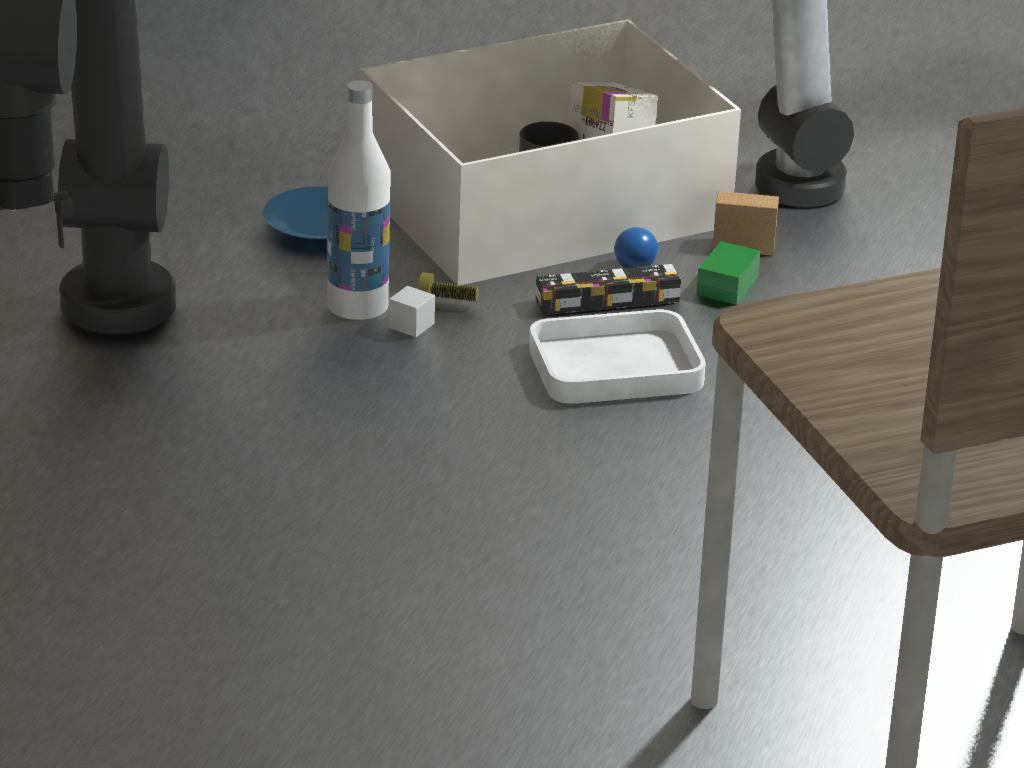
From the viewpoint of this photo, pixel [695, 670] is 320 cm away.
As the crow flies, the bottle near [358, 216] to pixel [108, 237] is 30 cm.
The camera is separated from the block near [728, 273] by 392 cm.
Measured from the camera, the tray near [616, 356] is 381 cm away.
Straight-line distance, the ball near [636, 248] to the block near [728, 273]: 12 cm.
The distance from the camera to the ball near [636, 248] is 396 cm.
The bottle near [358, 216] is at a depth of 379 cm.
